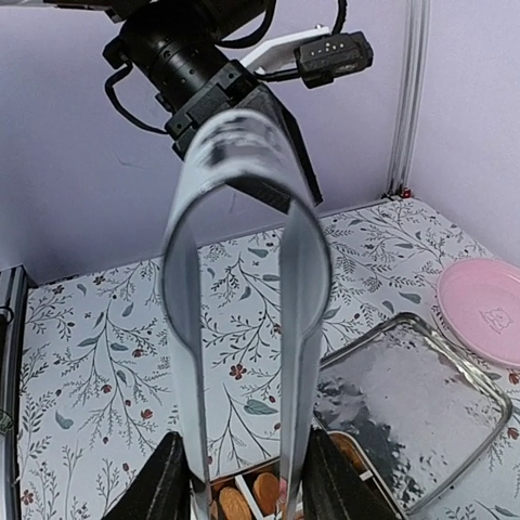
fingertip-to-lid seen at (420, 408) distance (cm): 30
